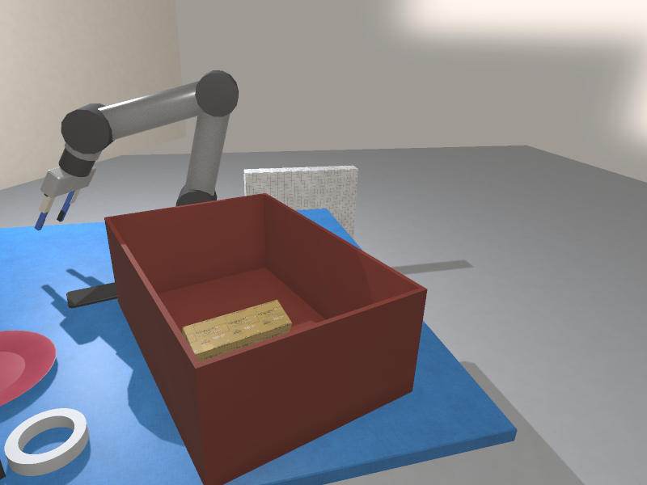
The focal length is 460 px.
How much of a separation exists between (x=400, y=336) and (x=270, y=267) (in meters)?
0.57

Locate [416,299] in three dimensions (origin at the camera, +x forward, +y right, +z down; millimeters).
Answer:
(764, 156, 95)

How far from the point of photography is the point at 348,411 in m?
0.77

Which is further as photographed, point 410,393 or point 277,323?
point 277,323

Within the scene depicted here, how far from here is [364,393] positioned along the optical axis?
0.78m

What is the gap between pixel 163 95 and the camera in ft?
3.68

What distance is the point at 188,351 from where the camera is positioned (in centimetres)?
59.4

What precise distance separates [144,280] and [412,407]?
51.9cm

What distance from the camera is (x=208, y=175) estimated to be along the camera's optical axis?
4.027 feet

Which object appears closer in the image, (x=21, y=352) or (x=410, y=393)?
(x=410, y=393)

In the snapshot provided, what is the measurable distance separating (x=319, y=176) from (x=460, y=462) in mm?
1406

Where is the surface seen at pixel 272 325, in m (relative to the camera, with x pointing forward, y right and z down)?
(0.919, -0.103, 0.167)

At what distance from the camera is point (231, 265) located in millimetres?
1235

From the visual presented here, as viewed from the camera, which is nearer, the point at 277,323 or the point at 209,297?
the point at 277,323

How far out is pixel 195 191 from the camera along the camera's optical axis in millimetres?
1223

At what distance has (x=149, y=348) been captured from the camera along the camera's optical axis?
840 millimetres

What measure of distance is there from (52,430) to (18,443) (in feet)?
0.19

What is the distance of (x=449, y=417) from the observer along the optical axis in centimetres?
80.1

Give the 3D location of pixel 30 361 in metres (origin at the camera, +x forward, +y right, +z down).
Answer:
(0.885, -0.568, 0.231)

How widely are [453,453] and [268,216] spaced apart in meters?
0.72

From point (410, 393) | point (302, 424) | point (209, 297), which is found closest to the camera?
point (302, 424)

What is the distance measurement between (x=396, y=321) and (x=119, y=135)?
0.82m

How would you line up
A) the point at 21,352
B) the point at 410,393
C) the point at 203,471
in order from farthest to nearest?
the point at 21,352
the point at 410,393
the point at 203,471
